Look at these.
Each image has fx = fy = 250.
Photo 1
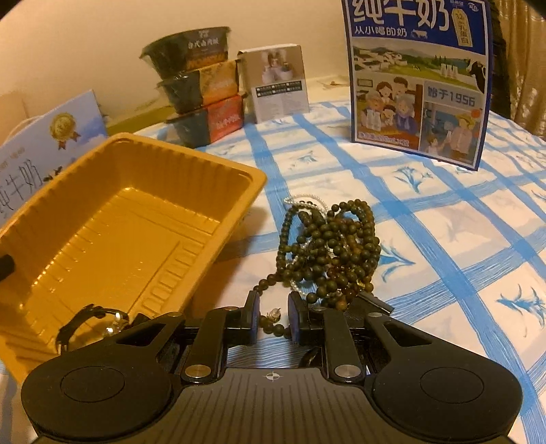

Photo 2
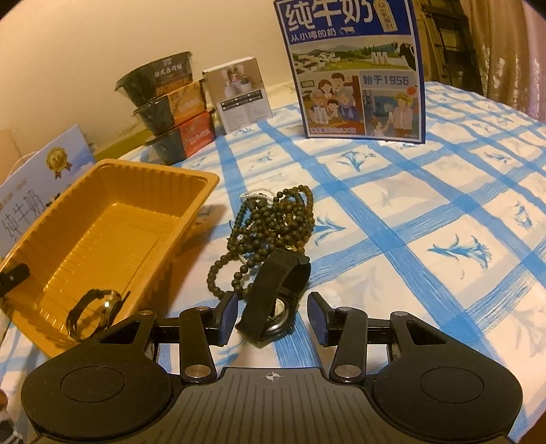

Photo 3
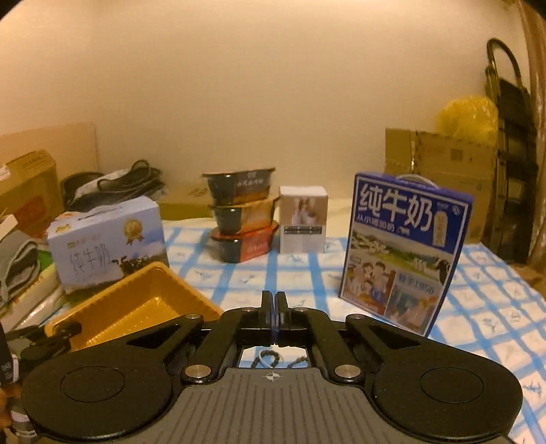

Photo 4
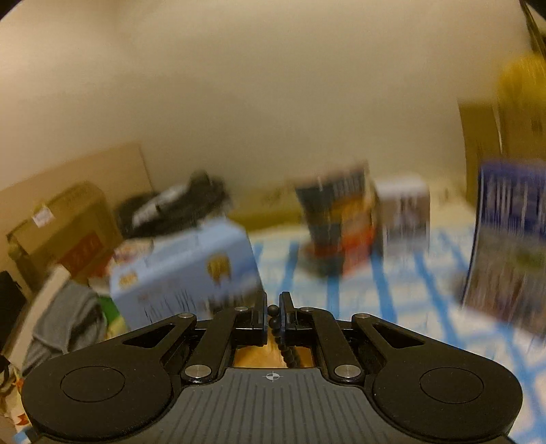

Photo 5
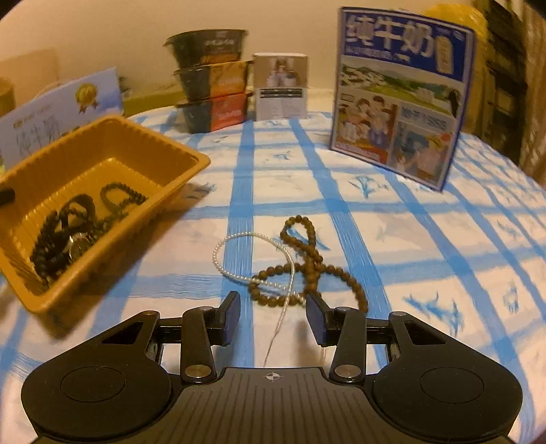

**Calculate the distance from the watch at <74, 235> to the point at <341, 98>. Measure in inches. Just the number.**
17.5

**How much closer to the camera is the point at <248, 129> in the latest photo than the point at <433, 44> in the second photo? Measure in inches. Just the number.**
13.0

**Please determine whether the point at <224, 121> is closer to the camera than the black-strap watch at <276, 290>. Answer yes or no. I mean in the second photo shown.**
No

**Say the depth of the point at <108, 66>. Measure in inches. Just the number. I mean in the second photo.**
32.2

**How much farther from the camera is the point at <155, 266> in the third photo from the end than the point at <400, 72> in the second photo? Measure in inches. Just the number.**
6.0

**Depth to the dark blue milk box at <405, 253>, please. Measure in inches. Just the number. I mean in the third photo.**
16.3

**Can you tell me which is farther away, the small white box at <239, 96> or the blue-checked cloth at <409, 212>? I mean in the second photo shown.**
small white box

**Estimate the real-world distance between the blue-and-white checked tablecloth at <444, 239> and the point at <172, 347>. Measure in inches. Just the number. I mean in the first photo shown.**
9.6

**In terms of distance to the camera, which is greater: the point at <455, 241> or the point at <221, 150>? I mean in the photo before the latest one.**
point at <221, 150>

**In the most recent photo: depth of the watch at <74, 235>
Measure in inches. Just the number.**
8.3

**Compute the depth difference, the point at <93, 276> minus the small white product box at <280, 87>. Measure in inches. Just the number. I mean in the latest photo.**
-13.6

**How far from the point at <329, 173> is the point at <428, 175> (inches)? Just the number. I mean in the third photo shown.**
23.7

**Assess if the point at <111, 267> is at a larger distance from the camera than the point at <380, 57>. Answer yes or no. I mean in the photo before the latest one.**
No

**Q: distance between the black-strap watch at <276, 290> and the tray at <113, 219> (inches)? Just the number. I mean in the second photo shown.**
11.6

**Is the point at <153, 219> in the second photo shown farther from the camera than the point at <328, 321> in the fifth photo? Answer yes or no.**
Yes

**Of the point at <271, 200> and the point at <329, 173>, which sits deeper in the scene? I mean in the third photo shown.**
point at <329, 173>

